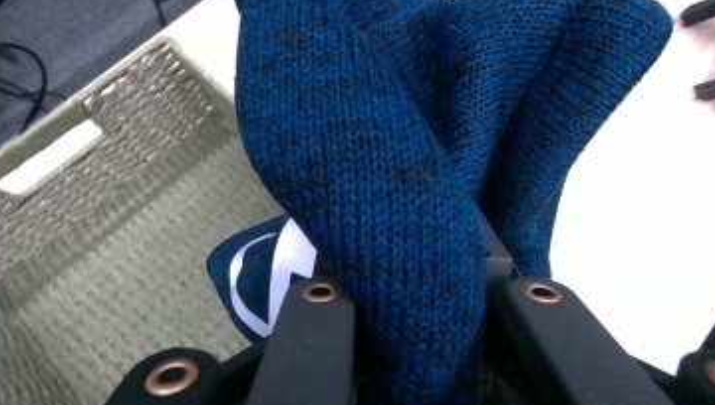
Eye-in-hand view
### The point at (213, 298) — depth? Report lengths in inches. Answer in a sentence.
Along the camera's viewing axis, the point at (213, 298) is 15.0 in out.

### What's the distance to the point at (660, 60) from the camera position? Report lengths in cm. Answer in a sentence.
In this image, the depth of the point at (660, 60) is roughly 45.0 cm.

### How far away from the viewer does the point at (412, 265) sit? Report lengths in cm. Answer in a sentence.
In camera coordinates, the point at (412, 265) has a depth of 7.1 cm.

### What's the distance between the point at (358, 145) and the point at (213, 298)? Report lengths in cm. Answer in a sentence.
The point at (358, 145) and the point at (213, 298) are 34.3 cm apart.

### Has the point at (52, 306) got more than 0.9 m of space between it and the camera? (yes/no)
No.

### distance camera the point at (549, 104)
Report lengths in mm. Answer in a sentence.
In camera coordinates, the point at (549, 104) has a depth of 86 mm.

